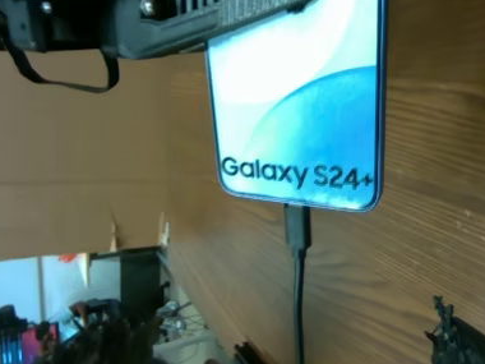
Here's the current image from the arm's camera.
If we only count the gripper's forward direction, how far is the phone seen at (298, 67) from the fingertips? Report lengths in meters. 0.084
